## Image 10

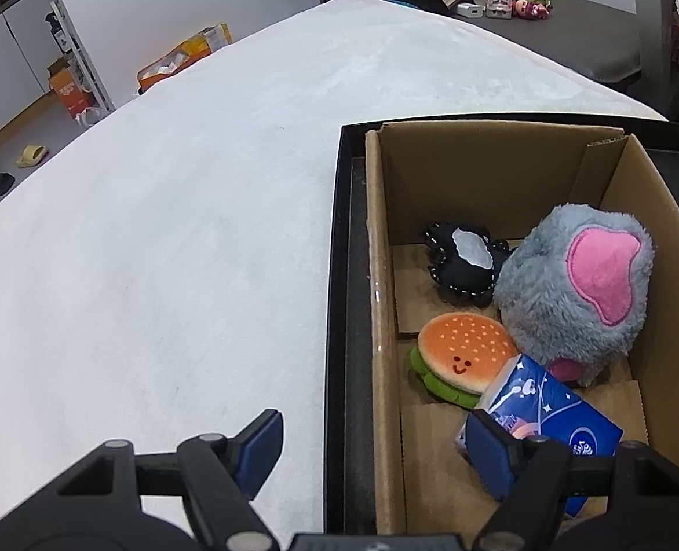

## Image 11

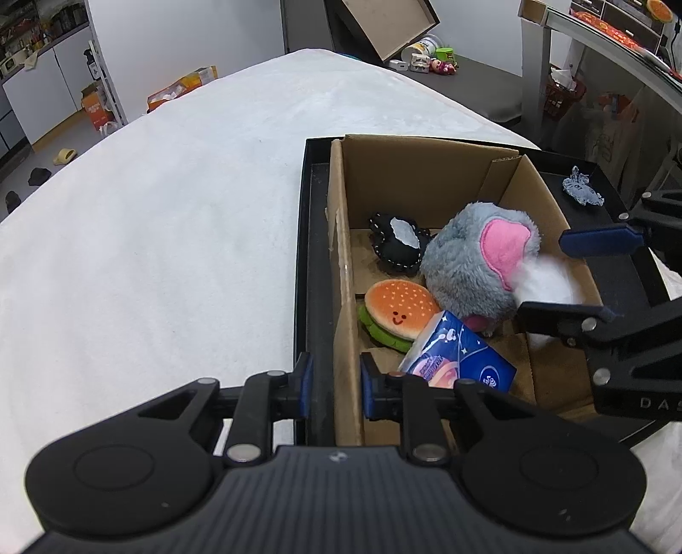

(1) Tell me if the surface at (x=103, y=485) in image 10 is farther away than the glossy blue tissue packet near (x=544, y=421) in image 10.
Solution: no
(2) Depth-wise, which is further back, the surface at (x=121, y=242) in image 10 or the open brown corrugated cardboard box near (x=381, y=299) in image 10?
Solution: the surface at (x=121, y=242) in image 10
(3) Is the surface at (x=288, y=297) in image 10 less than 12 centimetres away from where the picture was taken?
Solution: no
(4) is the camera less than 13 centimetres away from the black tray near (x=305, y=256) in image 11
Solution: no
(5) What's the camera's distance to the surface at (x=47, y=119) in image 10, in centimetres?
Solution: about 182.4 centimetres
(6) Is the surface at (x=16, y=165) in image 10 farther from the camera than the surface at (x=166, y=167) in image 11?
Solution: yes
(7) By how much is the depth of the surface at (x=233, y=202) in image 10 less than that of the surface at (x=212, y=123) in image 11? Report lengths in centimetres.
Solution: 6.2 centimetres
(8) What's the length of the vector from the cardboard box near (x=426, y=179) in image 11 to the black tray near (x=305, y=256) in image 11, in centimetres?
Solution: about 11.8 centimetres
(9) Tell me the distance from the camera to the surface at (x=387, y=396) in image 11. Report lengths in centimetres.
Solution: about 9.6 centimetres
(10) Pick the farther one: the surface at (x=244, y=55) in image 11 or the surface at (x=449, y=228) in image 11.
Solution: the surface at (x=244, y=55) in image 11
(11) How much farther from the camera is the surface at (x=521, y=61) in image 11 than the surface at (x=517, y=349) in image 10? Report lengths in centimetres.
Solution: 41.3 centimetres
